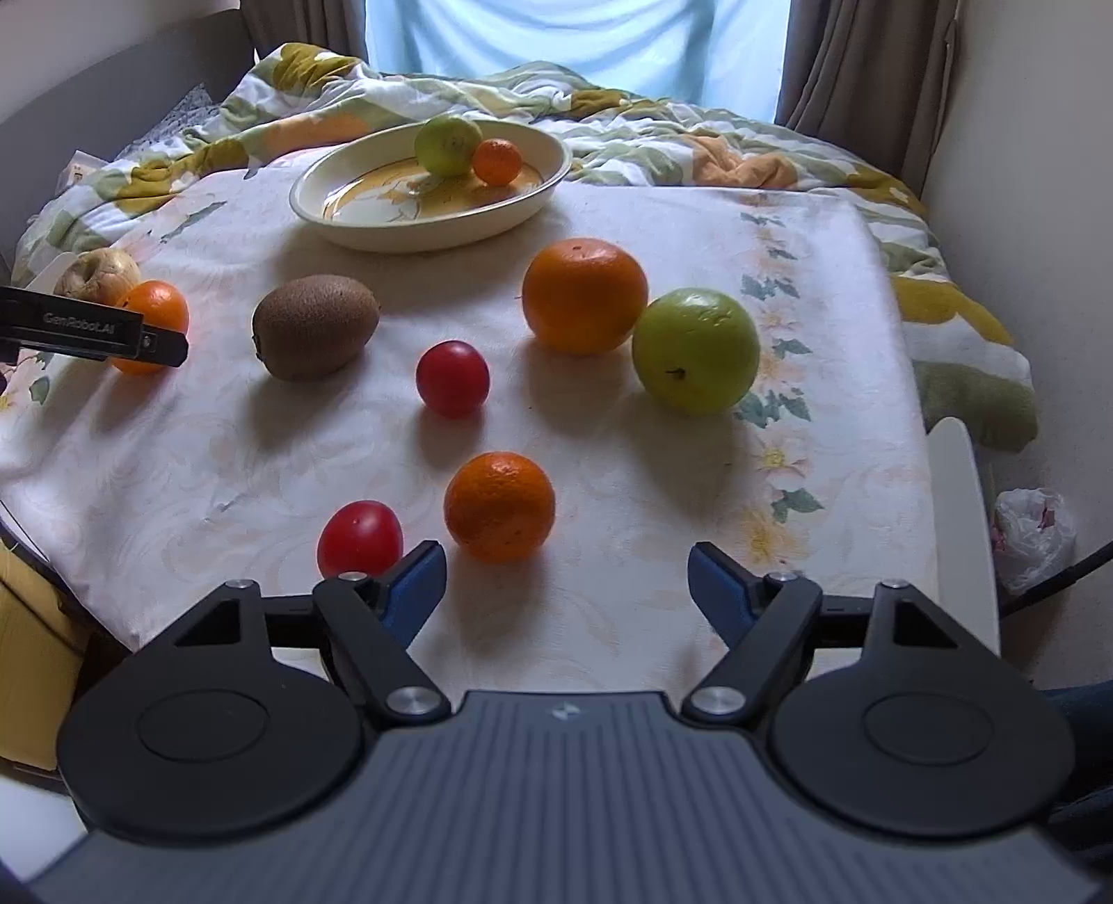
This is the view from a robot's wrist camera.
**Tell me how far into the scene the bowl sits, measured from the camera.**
259 mm

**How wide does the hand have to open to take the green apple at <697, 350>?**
51 mm

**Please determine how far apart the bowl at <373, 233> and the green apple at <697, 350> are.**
187 mm

